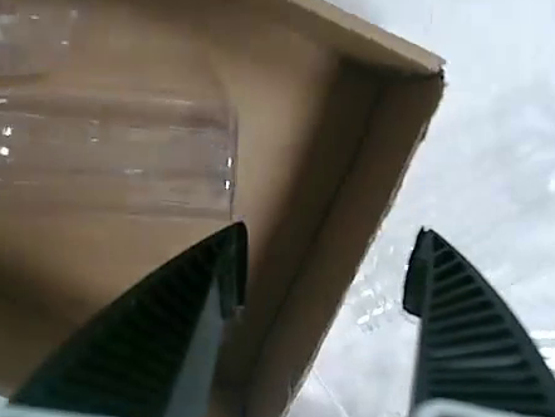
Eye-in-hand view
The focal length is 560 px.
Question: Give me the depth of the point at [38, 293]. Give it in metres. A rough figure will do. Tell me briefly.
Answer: 0.23 meters, roughly.

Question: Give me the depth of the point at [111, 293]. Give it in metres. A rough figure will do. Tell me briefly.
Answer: 0.23 meters, roughly.

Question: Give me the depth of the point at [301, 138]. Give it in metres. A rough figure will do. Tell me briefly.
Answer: 0.21 meters, roughly.

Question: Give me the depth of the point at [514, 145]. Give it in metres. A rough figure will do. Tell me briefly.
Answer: 0.22 meters, roughly.

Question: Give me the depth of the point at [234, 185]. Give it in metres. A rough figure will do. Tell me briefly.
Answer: 0.22 meters, roughly.

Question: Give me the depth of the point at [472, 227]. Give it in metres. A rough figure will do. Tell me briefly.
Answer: 0.23 meters, roughly.

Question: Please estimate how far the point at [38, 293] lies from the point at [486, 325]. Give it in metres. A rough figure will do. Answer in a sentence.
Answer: That's roughly 0.18 meters.

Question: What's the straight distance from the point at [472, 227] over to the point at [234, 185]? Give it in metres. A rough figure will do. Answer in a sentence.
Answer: The distance is about 0.10 meters.

